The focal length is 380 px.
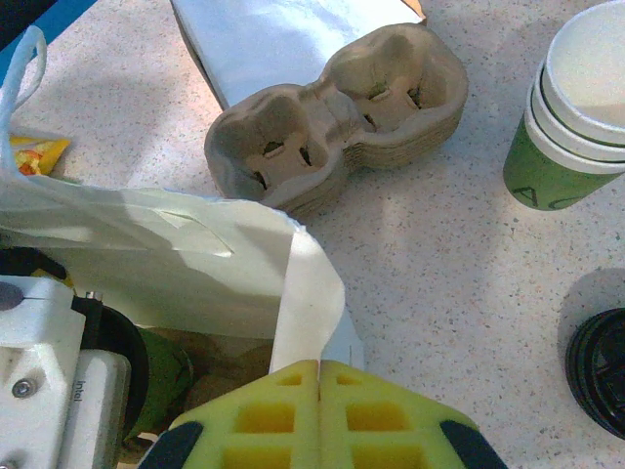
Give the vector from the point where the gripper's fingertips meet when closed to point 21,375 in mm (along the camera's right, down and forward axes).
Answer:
(-81, 3, 11)

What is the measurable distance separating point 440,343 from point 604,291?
134 mm

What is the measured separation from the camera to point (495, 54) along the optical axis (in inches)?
15.14

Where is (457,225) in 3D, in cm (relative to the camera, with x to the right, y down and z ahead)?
(12.7, -1.2, 33.7)

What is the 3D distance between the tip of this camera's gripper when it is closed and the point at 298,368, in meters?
0.01

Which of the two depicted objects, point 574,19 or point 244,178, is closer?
point 574,19

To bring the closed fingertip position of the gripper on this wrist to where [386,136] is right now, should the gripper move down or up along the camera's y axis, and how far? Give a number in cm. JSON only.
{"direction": "up", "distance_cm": 11.2}

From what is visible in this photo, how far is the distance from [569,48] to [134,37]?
1.611ft

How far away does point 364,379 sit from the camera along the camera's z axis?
0.08m

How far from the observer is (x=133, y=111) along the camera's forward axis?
449 mm

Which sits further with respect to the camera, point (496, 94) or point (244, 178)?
point (496, 94)

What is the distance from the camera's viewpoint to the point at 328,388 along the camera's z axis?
7.5 cm

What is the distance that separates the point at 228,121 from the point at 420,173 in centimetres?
18.0

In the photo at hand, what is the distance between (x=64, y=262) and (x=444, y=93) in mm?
288

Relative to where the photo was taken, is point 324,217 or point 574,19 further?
point 324,217

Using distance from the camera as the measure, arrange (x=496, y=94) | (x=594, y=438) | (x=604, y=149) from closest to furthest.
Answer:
(x=604, y=149)
(x=594, y=438)
(x=496, y=94)

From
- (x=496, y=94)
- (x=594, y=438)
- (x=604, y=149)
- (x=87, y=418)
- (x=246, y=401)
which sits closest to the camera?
(x=246, y=401)

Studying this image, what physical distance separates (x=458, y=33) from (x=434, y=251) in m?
0.24

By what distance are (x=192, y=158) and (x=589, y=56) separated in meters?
0.35

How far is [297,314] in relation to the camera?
10.3 centimetres

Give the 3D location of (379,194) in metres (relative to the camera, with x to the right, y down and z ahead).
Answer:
(0.061, -0.041, 0.360)

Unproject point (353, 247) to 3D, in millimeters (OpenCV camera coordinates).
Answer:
(35, 8, 348)

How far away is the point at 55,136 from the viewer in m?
0.46

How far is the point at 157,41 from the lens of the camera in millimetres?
479

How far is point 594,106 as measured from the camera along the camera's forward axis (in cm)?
21.0

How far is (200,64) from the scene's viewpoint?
1.292ft

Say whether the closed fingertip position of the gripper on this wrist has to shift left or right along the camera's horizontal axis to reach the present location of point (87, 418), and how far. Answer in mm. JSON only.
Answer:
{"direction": "left", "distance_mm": 66}
